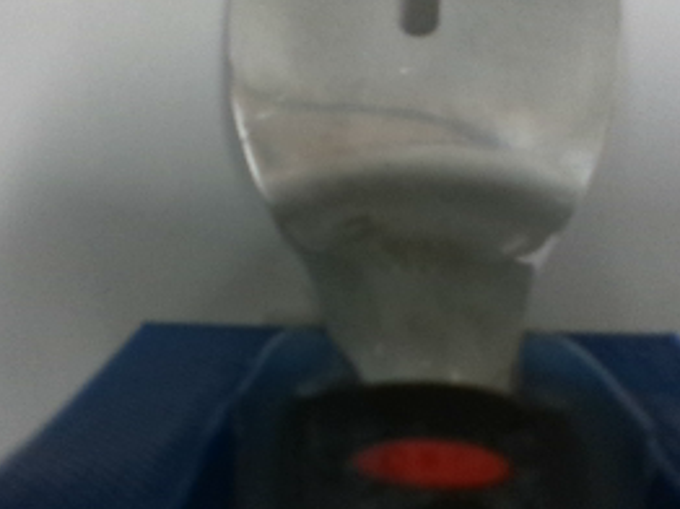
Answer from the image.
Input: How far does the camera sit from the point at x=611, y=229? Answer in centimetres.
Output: 9.9
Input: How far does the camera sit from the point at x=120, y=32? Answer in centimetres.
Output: 10.6
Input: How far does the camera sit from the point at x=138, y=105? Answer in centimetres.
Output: 10.5
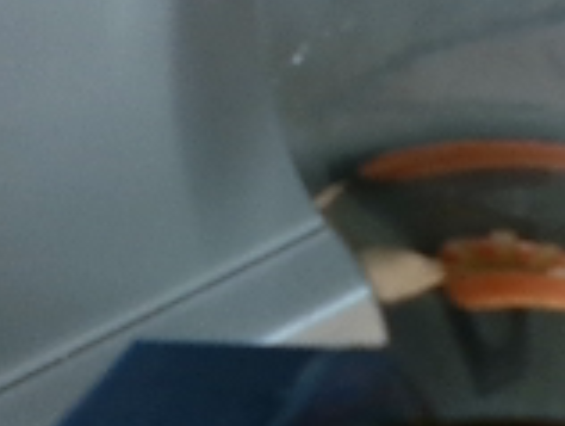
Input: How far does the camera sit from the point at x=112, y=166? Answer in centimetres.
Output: 12.2
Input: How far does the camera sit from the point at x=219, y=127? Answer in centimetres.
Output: 12.2
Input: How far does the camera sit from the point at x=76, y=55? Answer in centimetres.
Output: 12.4
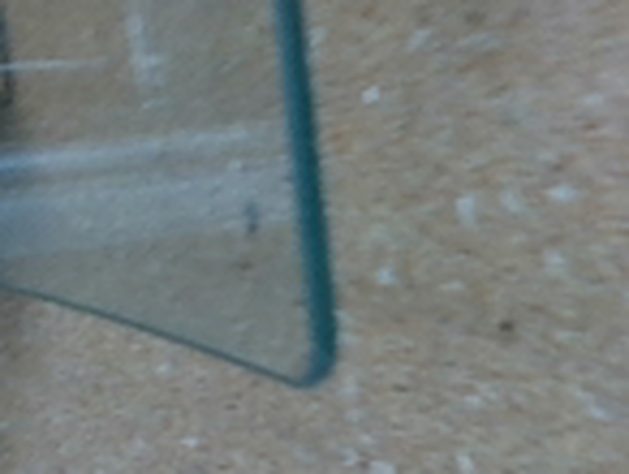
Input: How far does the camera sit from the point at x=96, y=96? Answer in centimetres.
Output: 27.4
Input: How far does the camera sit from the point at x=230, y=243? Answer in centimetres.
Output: 24.7
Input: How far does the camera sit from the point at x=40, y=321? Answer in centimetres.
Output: 31.9
